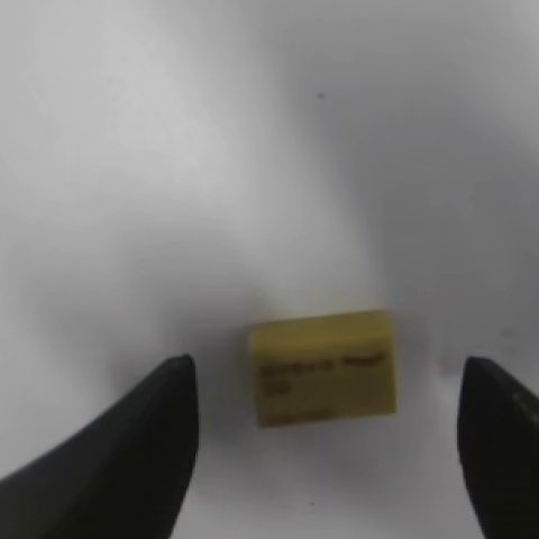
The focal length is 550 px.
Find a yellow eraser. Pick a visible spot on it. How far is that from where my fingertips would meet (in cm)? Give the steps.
Where the fingertips would meet: at (326, 413), depth ≈ 12.0 cm
Yellow eraser: at (326, 367), depth ≈ 12.1 cm
Ahead = object depth − fingertip depth = 12.1 − 12.0 = 0.1 cm
Right of the fingertips ≈ 0.0 cm
Down from the fingertips ≈ -1.0 cm
Total distance = √(ahead² + right² + down²) = √(0.1² + 0.0² + (-1.0)²) = 1.0 cm
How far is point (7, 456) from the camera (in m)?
0.131
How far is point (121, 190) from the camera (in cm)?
11.5
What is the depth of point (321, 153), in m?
0.116
